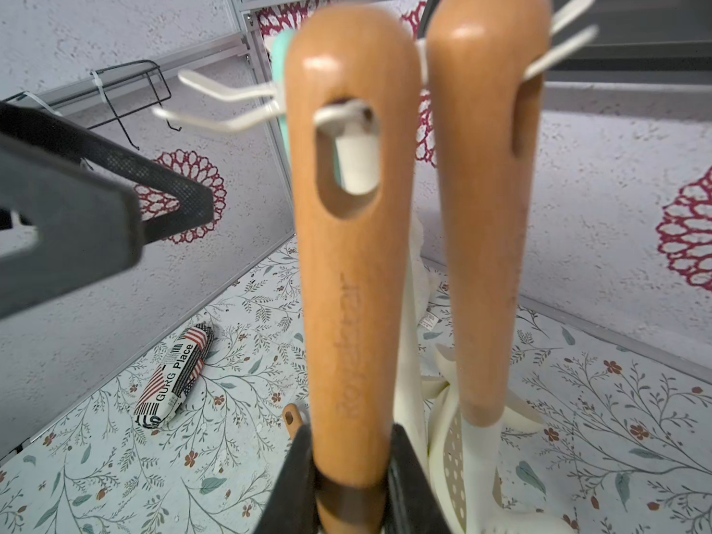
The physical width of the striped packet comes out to 59 millimeters.
